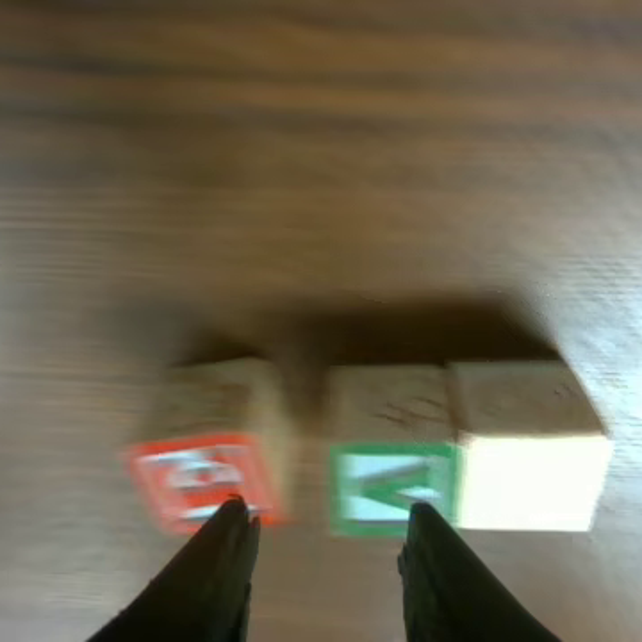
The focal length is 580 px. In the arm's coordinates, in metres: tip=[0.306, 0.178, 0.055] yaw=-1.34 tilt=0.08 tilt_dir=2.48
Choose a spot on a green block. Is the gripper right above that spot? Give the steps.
Green block: at (391, 475)
Where the gripper would land: (341, 339)
Offset right in the image ≈ 0.013 m
Offset up in the image ≈ -0.018 m
Image right, in the arm's axes = (cos(yaw), sin(yaw)) = (cos(-1.34), sin(-1.34)) = (0.229, -0.973)
Image up, in the arm's axes = (-sin(yaw), cos(yaw)) = (0.973, 0.229)
Move = offset right × image right + offset up × image up = 0.013 × (0.229, -0.973) + (-0.018) × (0.973, 0.229) = (-0.015, -0.017) m
Goal = tip + move = (0.306, 0.178) + (-0.015, -0.017) = (0.291, 0.161) m
Distance to move = √((-0.015)² + (-0.017)²) = 0.023 m
Lined up (within 0.02 m)? 0.023 ≥ 0.02, so no
